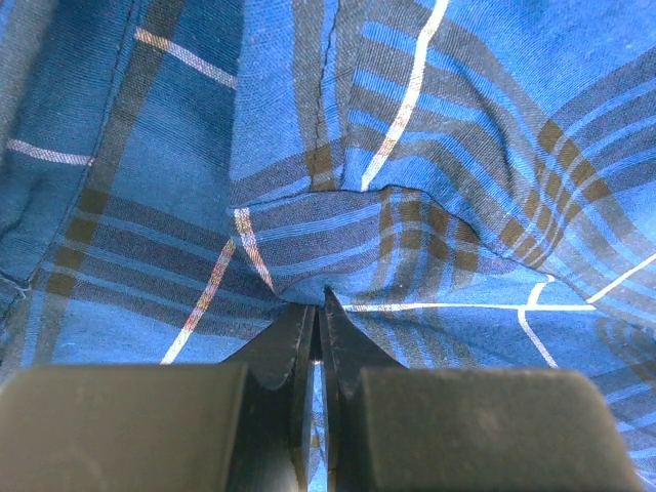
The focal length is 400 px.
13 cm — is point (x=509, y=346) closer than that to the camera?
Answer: nope
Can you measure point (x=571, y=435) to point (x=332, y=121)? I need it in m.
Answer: About 0.087 m, straight-line.
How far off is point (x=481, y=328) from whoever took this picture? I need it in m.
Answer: Close to 0.156 m.
